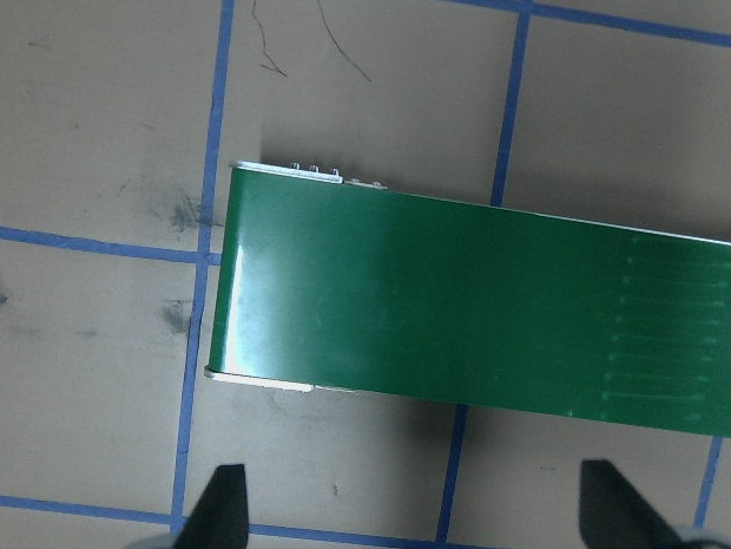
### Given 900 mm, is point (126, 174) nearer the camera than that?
Yes.

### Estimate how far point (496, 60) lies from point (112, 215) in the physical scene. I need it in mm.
About 347 mm.

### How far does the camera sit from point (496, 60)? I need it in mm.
About 455 mm.

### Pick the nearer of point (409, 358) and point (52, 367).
Point (409, 358).

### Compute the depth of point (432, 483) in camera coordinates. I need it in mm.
About 495 mm.

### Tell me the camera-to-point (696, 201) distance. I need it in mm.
About 474 mm.

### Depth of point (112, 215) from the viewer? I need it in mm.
About 459 mm.

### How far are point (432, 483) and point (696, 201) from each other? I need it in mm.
About 343 mm.

